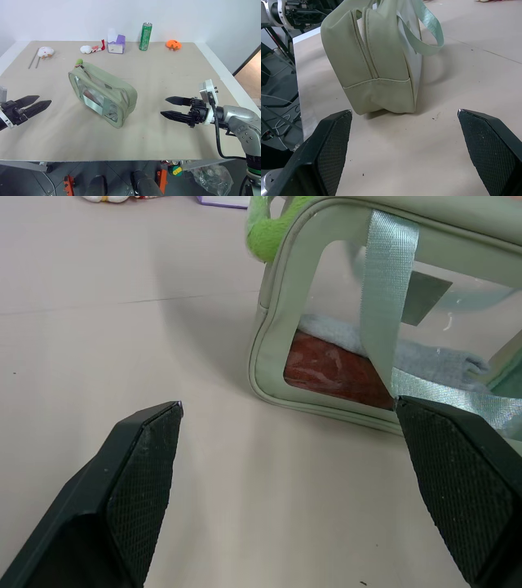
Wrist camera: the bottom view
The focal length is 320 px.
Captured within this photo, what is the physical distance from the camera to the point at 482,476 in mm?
63

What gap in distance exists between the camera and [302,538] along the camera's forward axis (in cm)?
17.5

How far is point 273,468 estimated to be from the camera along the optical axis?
7.94 inches

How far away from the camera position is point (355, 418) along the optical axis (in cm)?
24.4

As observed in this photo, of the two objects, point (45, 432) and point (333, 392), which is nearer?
point (45, 432)

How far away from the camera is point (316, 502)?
192 mm

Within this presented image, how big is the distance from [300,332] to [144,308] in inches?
5.52

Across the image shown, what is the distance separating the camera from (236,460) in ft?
0.654

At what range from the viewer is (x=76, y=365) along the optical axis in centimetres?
21.4

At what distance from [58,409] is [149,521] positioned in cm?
15.0

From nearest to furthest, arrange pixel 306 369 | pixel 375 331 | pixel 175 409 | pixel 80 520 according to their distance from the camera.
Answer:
pixel 80 520 → pixel 175 409 → pixel 375 331 → pixel 306 369

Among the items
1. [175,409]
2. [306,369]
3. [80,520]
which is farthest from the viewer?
[306,369]

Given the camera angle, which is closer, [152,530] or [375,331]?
[152,530]

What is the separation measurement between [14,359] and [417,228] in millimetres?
245

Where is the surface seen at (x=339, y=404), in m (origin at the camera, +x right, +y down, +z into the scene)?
(0.057, 0.007, 0.237)

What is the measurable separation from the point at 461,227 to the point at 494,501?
0.465 ft

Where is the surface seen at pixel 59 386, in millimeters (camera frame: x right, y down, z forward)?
(-127, -5, 199)

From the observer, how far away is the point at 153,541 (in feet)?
0.247

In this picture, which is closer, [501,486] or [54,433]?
[501,486]

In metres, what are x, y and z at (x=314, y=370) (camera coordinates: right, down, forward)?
(0.038, -0.016, 0.230)

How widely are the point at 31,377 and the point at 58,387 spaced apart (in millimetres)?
18

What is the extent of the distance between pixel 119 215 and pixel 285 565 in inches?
16.46

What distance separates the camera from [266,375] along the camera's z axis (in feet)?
0.746
